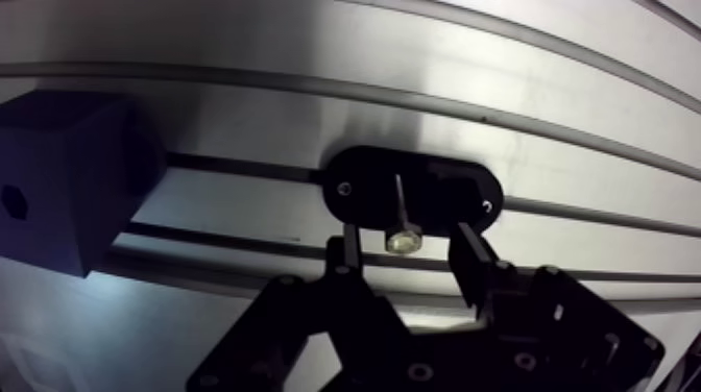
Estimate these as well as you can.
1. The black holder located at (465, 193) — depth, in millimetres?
209 mm, roughly.
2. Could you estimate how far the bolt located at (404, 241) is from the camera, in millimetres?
Around 180 mm.
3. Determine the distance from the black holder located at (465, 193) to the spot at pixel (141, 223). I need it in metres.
0.198 m or so.
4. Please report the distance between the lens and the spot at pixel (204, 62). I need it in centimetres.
Its depth is about 18.9 cm.
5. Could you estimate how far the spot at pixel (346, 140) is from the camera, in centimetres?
Close to 21.0 cm.
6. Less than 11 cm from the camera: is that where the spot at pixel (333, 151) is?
no
